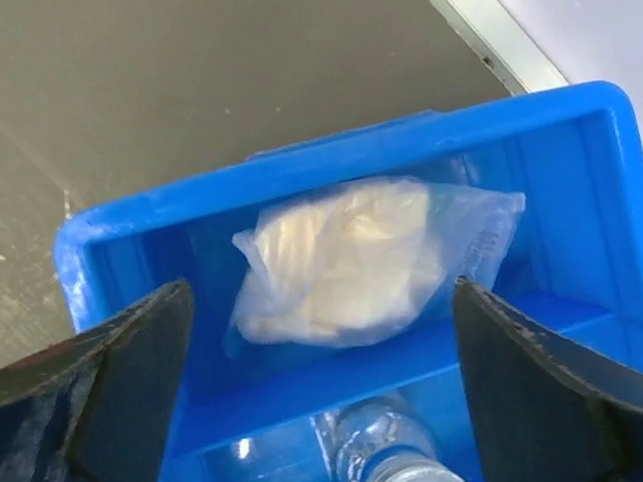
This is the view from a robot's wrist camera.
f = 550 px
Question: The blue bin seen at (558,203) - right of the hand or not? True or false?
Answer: true

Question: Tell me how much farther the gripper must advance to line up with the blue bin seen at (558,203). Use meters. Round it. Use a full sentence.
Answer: Along the tool axis, the blue bin seen at (558,203) sits beyond the tool tip by 0.08 m.

